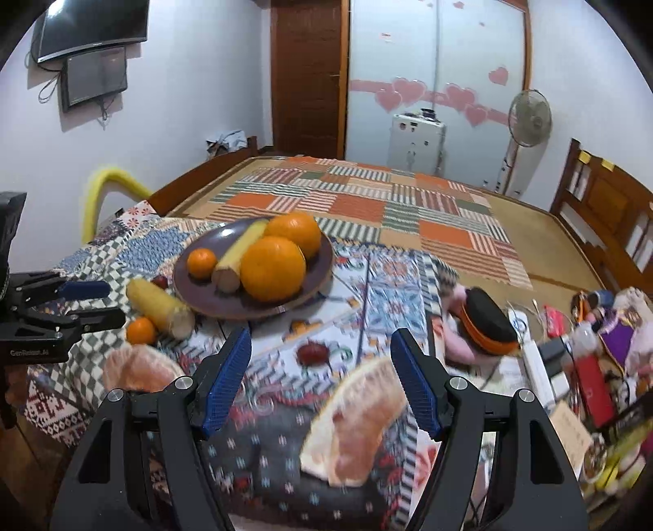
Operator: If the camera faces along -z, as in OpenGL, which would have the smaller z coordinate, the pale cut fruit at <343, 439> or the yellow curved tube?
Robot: the yellow curved tube
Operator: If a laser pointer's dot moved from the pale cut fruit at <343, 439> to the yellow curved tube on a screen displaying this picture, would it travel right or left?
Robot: left
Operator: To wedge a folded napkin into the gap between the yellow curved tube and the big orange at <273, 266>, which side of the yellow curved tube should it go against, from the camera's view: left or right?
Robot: right
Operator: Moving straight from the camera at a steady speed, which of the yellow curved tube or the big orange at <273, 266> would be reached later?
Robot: the yellow curved tube
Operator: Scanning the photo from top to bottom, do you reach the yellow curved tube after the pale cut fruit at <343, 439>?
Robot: no
